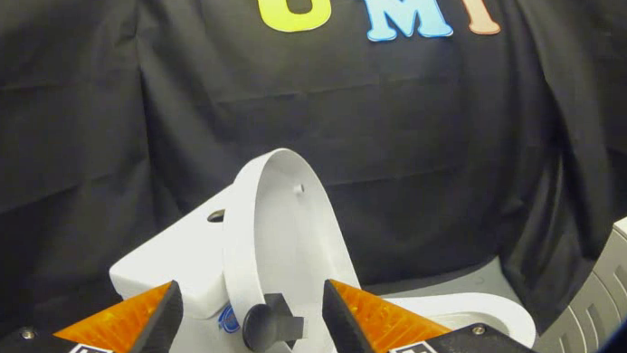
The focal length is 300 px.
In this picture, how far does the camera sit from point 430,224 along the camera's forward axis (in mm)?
1095

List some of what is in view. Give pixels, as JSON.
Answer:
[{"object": "tank", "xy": [165, 264]}, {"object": "toilet lid", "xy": [280, 244]}]

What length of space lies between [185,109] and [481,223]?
4.294 feet

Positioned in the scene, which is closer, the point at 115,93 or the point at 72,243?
the point at 72,243

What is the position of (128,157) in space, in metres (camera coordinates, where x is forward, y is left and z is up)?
(0.895, 0.647, 0.074)

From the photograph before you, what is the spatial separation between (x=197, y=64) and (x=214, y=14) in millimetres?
260

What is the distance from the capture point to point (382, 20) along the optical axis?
986 millimetres

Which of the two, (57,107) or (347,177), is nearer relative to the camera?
(57,107)

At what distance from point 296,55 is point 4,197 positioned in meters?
1.08

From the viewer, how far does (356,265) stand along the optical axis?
3.726ft

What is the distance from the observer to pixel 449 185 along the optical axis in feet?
3.51

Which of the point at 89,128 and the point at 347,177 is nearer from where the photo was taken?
the point at 89,128

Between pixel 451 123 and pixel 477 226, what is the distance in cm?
49.5

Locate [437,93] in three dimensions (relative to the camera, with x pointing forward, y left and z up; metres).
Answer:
(1.021, -0.484, 0.346)

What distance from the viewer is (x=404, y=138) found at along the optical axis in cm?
104.4

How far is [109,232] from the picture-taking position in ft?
2.54

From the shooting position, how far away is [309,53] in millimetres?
1002

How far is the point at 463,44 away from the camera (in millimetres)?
992
